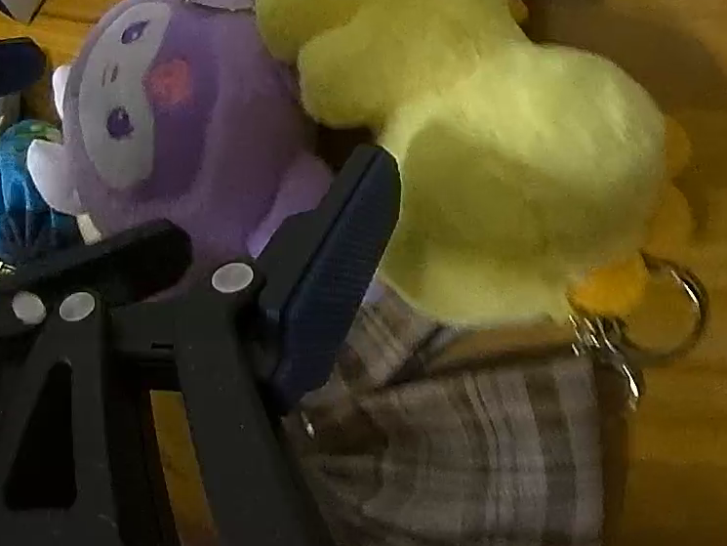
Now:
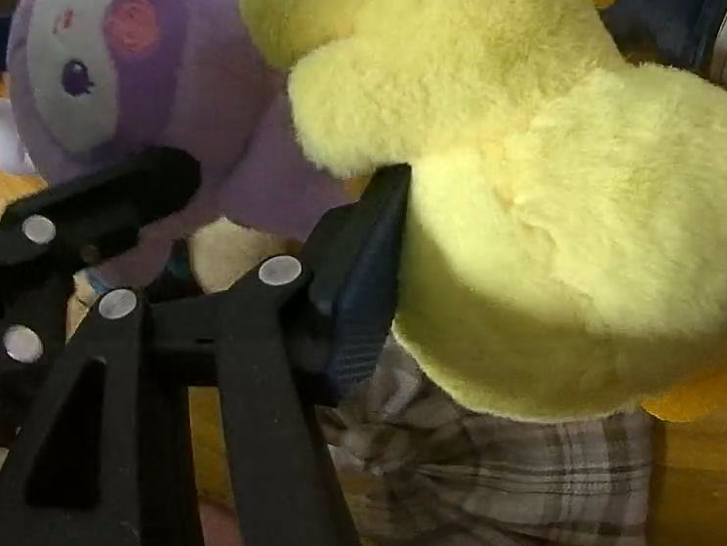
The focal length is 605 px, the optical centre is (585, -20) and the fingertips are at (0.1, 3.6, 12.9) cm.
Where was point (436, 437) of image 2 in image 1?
[329, 417]
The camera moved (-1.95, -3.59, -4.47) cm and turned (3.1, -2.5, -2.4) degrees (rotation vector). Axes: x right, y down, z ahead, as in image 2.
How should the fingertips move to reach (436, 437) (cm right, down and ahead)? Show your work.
In image 1: (329, 417)
Lens distortion: too large to triangulate
Depth ≈ 16.8 cm
Right of the camera ≈ -5.4 cm
Down from the camera ≈ 16.5 cm
From the fingertips = (right, down, depth) - fingertips = (-5.4, 16.5, 16.8) - (0.1, 3.6, 12.9) = (-5.5, 12.9, 3.9) cm
Is that point where the fingertips would close? no
